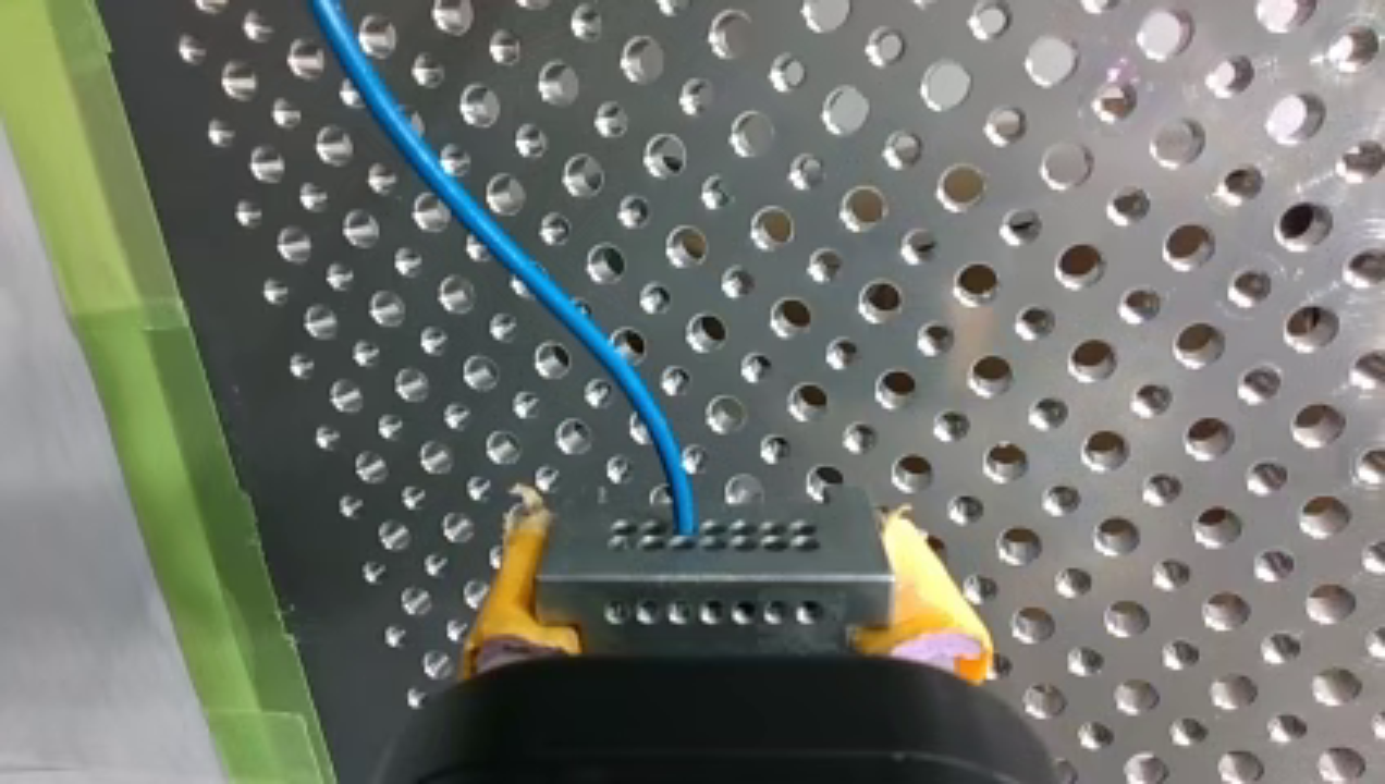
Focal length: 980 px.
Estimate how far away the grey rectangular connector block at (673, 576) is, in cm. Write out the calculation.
Physical size ≈ 4.0 cm
Endpoints: (536, 581), (889, 570)
Apparent size = √((889 - 536)² + (581 - 570)²) = 353 px
Distance = focal length · physical size / apparent size = 980 · 4.0 / 353 = 11.1 cm
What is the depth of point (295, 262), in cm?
24.9
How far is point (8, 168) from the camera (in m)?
0.265
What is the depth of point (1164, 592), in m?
0.216
